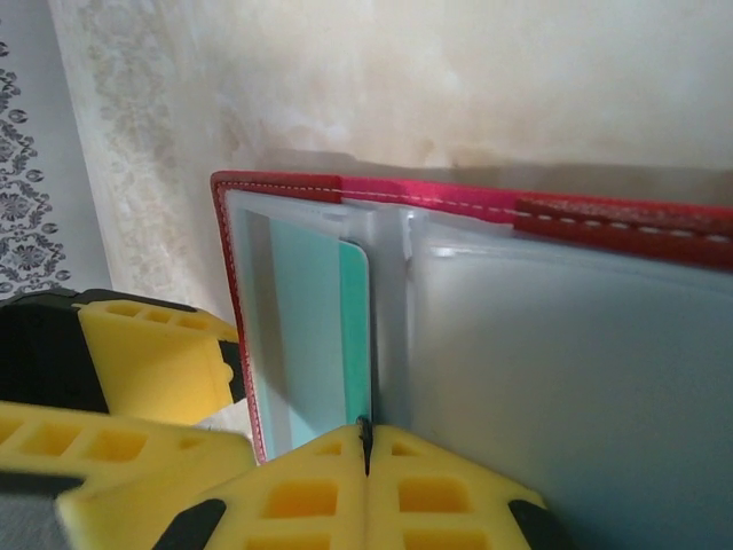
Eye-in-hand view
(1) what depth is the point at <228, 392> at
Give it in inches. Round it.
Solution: 6in
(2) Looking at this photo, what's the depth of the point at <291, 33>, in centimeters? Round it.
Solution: 10cm
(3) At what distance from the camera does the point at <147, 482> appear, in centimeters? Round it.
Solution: 8cm
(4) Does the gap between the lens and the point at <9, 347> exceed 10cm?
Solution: Yes
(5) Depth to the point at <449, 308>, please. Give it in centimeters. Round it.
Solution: 7cm
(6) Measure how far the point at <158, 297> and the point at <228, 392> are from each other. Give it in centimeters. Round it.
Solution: 18cm
